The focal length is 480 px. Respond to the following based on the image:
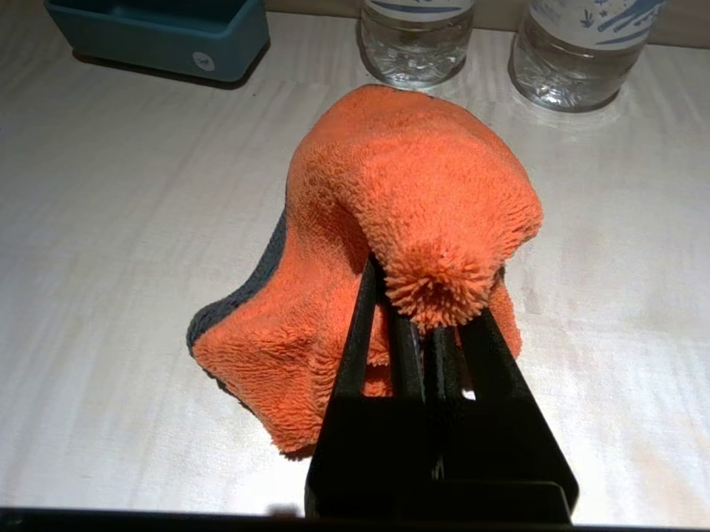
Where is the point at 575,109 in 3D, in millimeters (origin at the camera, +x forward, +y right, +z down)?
(261, 122, -86)

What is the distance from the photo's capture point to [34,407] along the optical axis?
7.44 inches

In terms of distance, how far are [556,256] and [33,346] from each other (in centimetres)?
22.9

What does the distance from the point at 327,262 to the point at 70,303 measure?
0.137 m

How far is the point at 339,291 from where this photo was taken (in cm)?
13.8

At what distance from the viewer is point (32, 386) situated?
0.193 m

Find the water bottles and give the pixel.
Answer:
(563, 58)

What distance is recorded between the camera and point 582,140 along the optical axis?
0.251 meters

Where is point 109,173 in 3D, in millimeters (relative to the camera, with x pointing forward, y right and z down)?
(252, -127, -48)

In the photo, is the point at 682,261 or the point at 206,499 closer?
the point at 206,499

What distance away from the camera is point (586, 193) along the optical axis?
0.761 feet

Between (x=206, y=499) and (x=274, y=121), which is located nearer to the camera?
(x=206, y=499)

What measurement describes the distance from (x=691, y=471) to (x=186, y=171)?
255mm

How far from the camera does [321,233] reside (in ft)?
0.467

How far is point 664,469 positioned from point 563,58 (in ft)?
0.633

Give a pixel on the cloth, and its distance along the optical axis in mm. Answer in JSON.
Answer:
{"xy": [399, 220], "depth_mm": 105}

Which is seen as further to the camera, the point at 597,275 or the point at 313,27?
the point at 313,27

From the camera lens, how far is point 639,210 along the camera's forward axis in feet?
0.739

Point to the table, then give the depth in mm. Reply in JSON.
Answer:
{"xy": [44, 295], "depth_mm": 215}

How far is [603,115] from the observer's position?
260 millimetres
